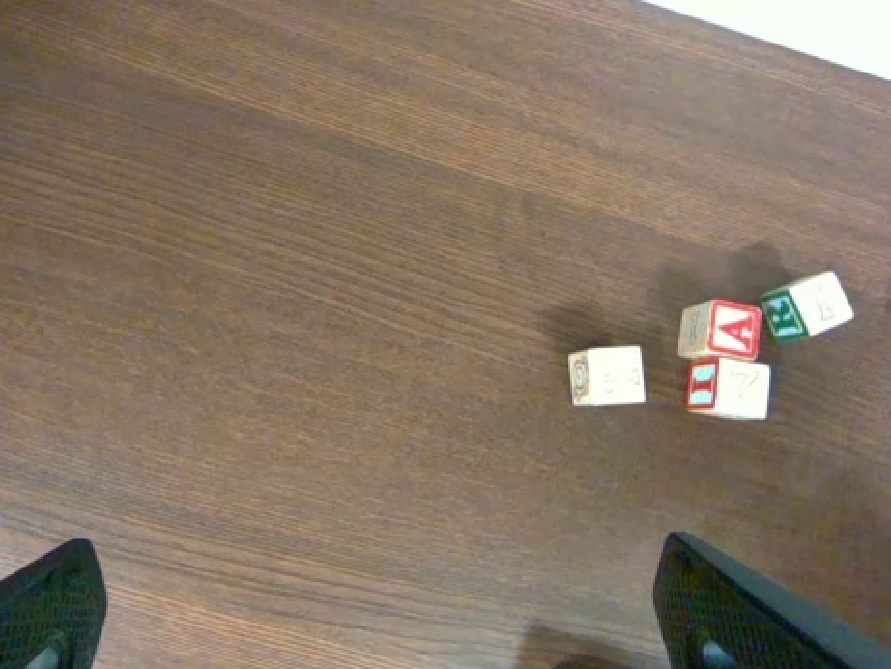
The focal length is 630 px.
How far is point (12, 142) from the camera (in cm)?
36.1
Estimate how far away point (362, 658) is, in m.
0.342
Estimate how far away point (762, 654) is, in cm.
7.0
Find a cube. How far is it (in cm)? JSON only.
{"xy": [607, 370], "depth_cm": 34.1}
